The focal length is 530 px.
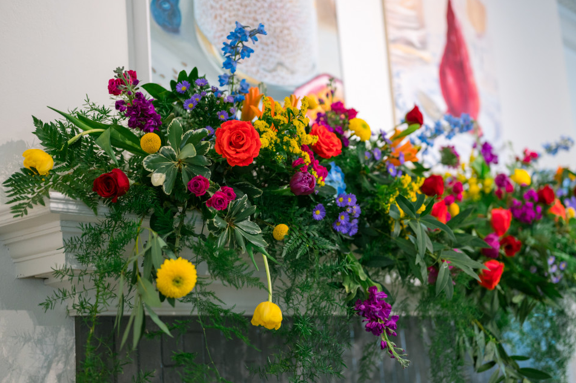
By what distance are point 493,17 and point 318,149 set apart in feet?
6.67

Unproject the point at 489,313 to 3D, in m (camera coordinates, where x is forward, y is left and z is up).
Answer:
(1.51, -0.58, -0.35)

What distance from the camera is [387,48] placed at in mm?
2056

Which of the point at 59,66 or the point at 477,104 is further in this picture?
the point at 477,104

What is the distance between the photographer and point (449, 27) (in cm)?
240

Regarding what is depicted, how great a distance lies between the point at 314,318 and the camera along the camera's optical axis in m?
1.09

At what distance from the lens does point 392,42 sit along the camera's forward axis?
6.84 feet

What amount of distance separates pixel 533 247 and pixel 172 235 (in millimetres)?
1293

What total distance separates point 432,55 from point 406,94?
0.31 m

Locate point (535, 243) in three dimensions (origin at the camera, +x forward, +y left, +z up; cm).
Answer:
(173, -81, -17)

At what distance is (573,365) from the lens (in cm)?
256

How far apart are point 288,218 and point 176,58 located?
0.58 metres

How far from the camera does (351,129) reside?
1.32 m

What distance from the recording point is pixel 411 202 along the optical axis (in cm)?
117

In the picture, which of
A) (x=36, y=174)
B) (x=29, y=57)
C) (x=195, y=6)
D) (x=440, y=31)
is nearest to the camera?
(x=36, y=174)

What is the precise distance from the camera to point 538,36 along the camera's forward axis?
9.77ft

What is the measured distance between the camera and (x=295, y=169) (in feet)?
3.46

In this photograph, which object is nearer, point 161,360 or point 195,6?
point 161,360

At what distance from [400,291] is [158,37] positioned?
992 mm

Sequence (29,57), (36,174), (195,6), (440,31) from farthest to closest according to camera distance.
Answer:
(440,31) > (195,6) > (29,57) > (36,174)

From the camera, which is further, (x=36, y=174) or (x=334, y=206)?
(x=334, y=206)

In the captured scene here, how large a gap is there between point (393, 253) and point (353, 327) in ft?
1.13

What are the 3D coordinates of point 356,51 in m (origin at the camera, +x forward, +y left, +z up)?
(1.93, -0.25, 0.51)
